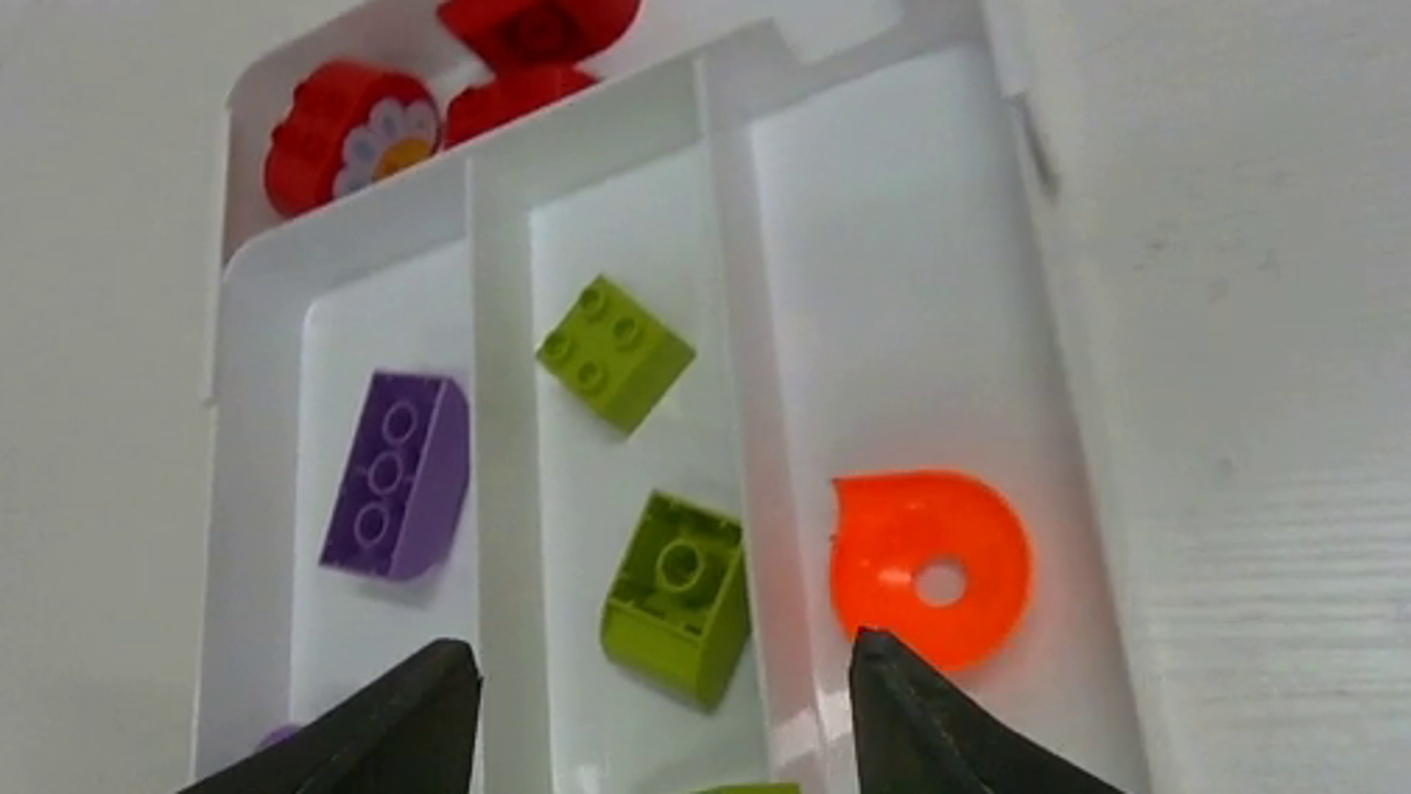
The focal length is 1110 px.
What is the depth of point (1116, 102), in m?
0.284
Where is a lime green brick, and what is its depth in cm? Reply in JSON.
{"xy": [613, 353], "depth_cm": 30.7}
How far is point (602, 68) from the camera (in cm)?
36.8
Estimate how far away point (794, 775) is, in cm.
25.3
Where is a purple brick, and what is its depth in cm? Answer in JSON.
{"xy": [400, 496], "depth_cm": 33.2}
